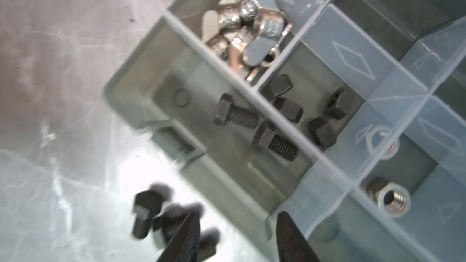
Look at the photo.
- If the image were flipped only top to bottom, which side of the black screw seen at (267,139) would the dark hex-head bolt seen at (338,103) be on, right or left?
= right
- If the black screw seen at (267,139) started tipping sideways toward the dark hex-head bolt seen at (338,103), which side of the black screw seen at (267,139), right or left as the camera sees it, would need a brace?
= right
